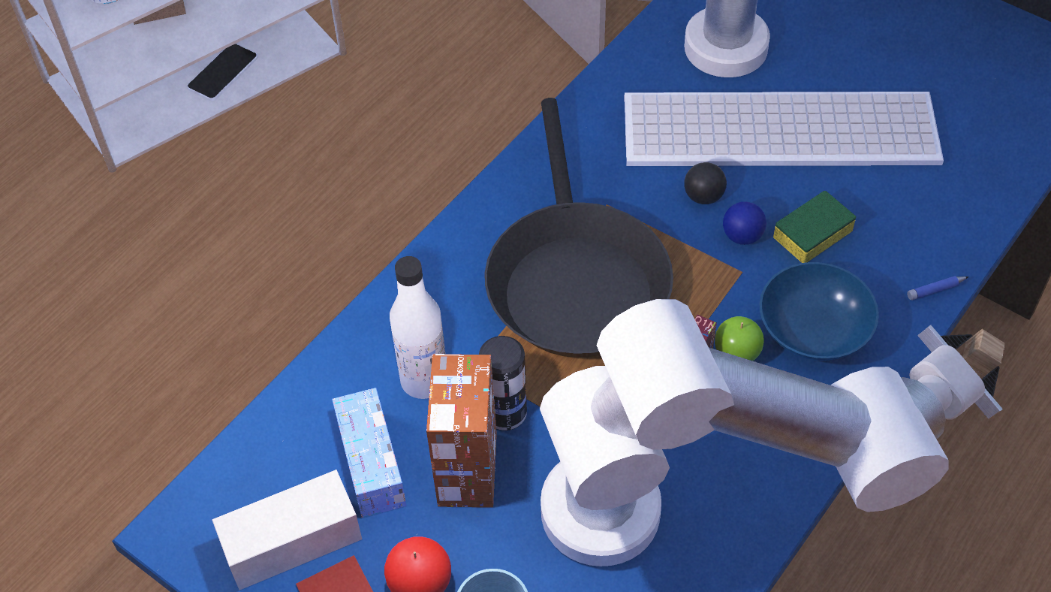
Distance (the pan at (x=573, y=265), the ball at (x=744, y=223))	0.8 ft
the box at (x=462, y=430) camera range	5.1 ft
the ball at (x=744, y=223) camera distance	6.2 ft
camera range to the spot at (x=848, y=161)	6.5 ft
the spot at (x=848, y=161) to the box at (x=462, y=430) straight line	2.4 ft
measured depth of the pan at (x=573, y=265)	6.3 ft
